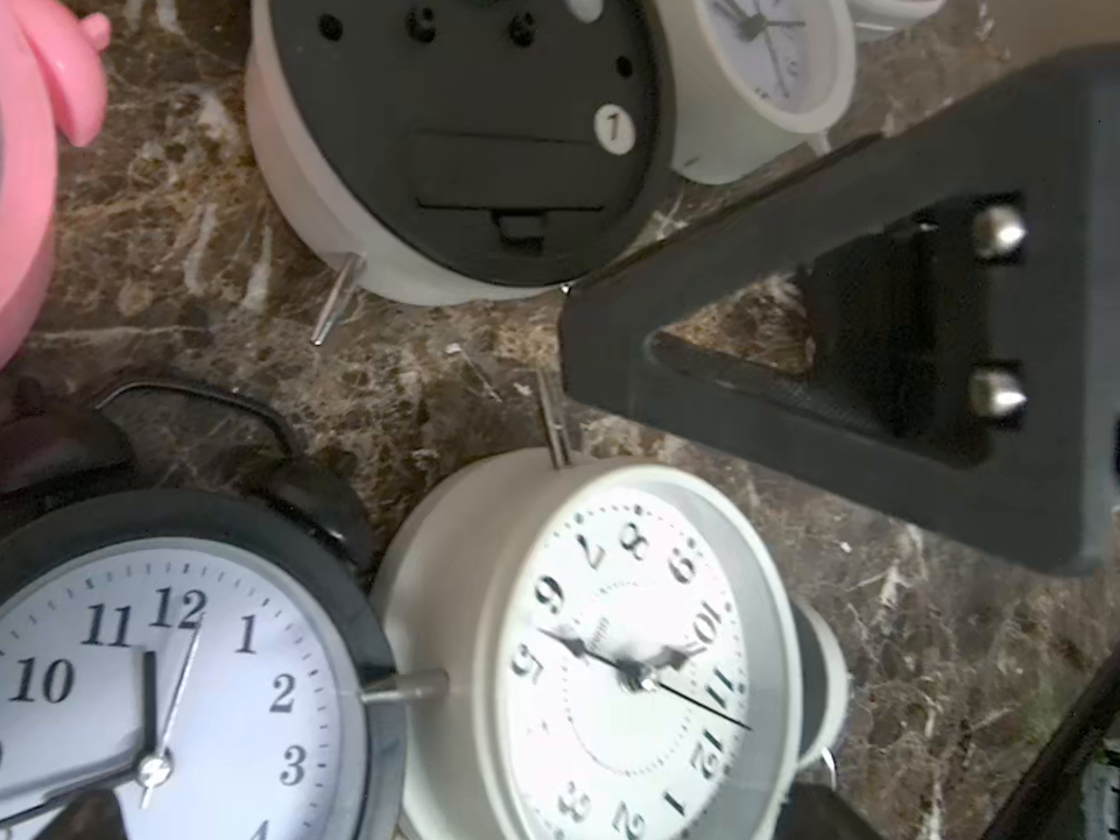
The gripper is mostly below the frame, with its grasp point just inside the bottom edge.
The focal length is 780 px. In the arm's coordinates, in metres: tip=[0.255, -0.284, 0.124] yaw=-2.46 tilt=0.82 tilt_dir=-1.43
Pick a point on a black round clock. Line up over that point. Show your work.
Black round clock: at (128, 757)
Spot straight below the gripper: (257, 717)
Gap right in the image: about -0.025 m
Gap up in the image: about -0.005 m
Image right, in the arm's axes = (cos(yaw), sin(yaw)) = (cos(-2.46), sin(-2.46)) = (-0.777, -0.630)
Image up, in the arm's axes = (-sin(yaw), cos(yaw)) = (0.630, -0.777)
Move = gap right * image right + gap up * image up = -0.025 * (-0.777, -0.630) + (-0.005) * (0.630, -0.777) = (0.016, 0.020) m
New position = tip + move = (0.255, -0.284) + (0.016, 0.020) = (0.271, -0.264) m
Length of the move = sqrt(0.016^2 + 0.020^2) = 0.026 m
Lined up to begin with (within 0.02 m)? 0.026 >= 0.02, so no
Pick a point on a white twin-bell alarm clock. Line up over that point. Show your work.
White twin-bell alarm clock: at (627, 697)
Spot straight below the gripper: (257, 717)
Gap right in the image: about 0.086 m
Gap up in the image: about 0.000 m
Image right, in the arm's axes = (cos(yaw), sin(yaw)) = (cos(-2.46), sin(-2.46)) = (-0.777, -0.630)
Image up, in the arm's axes = (-sin(yaw), cos(yaw)) = (0.630, -0.777)
Move = gap right * image right + gap up * image up = 0.086 * (-0.777, -0.630) + 0.000 * (0.630, -0.777) = (-0.067, -0.054) m
New position = tip + move = (0.255, -0.284) + (-0.067, -0.054) = (0.188, -0.338) m
Length of the move = sqrt((-0.067)^2 + (-0.054)^2) = 0.086 m
Lined up to begin with (within 0.02 m)? 0.086 >= 0.02, so no
